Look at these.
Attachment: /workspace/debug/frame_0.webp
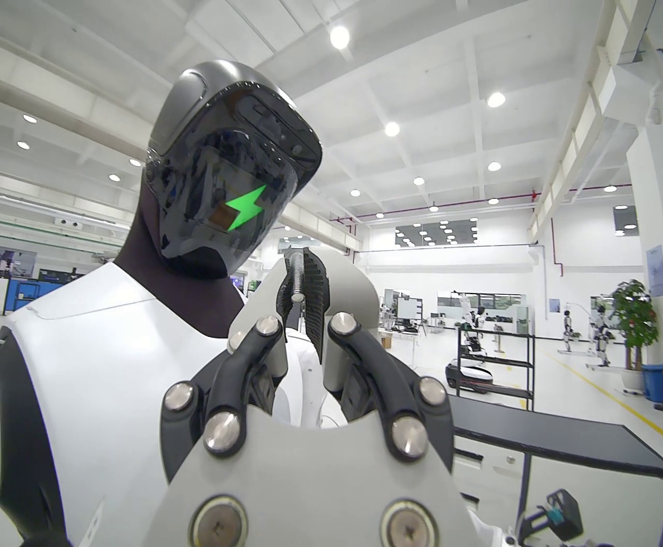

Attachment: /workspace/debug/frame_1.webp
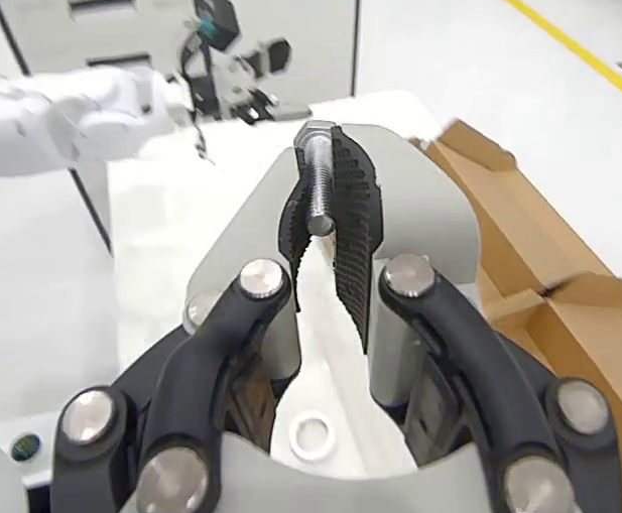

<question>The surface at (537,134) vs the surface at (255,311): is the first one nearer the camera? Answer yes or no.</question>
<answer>no</answer>
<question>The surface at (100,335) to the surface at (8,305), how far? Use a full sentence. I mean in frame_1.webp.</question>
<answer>A straight line from the surface at (100,335) to the surface at (8,305) would be 1.0 feet long.</answer>
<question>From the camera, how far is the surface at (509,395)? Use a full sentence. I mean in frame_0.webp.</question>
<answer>The camera is separated from the surface at (509,395) by 7.3 feet.</answer>
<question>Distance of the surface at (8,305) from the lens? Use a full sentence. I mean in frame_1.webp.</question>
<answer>By my estimate, the surface at (8,305) is 4.9 feet from the camera.</answer>
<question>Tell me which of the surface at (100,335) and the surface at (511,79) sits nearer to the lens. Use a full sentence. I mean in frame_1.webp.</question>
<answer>Between the surface at (100,335) and the surface at (511,79), the one that comes first in depth is the surface at (100,335).</answer>
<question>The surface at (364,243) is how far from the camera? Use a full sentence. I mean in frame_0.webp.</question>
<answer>From the lens, the surface at (364,243) is about 25.5 feet away.</answer>
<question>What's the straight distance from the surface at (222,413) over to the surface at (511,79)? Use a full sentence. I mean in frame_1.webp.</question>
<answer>The real-world distance between the surface at (222,413) and the surface at (511,79) is approximately 8.1 feet.</answer>
